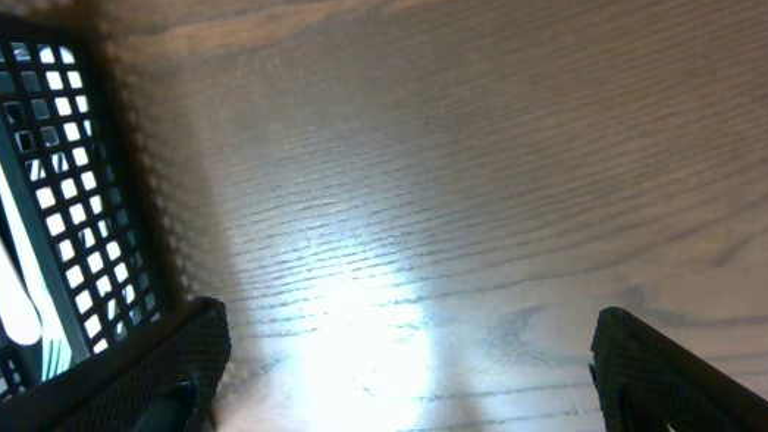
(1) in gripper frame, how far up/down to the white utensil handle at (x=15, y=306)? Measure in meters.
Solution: Down: 0.12 meters
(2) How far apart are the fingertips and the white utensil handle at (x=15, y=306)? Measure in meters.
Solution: 0.29 meters
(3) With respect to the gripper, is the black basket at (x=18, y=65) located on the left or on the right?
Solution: Left
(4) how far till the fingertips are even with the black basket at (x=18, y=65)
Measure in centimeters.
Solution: 12 centimeters
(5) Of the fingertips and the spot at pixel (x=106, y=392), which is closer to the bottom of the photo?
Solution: The spot at pixel (x=106, y=392)
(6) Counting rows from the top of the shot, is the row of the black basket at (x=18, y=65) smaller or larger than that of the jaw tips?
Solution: Smaller
